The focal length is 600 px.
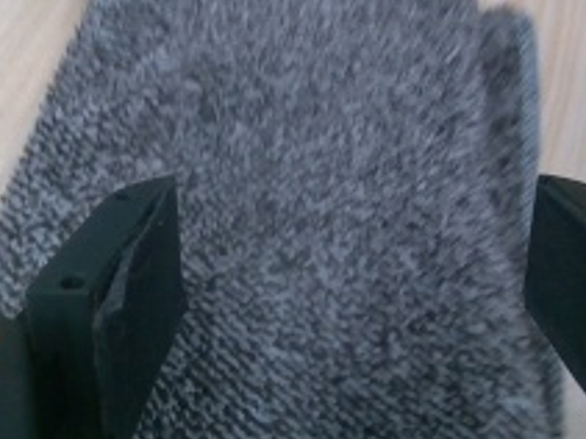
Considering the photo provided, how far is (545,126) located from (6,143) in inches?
5.80

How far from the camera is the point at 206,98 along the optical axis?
0.505ft

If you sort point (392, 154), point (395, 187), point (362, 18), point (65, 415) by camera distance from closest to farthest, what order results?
point (65, 415) < point (395, 187) < point (392, 154) < point (362, 18)

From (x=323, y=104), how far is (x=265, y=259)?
63 millimetres

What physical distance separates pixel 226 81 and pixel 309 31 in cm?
3.0

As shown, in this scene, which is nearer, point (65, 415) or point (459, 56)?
point (65, 415)

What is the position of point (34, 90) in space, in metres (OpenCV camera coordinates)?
(-0.070, -0.035, 0.162)

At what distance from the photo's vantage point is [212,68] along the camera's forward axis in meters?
0.159

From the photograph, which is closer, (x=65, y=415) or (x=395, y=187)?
(x=65, y=415)

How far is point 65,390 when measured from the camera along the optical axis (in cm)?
6.6

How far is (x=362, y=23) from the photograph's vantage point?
0.171 metres

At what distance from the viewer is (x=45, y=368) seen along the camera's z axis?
66mm

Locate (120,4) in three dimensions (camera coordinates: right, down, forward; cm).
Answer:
(-4.8, -6.0, 16.6)

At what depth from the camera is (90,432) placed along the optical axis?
2.61 inches

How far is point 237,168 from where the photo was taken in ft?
0.476

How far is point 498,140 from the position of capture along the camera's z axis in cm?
15.3

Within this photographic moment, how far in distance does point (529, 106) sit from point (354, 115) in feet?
0.155

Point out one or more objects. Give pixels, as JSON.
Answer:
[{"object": "grey cloth", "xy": [320, 209]}]
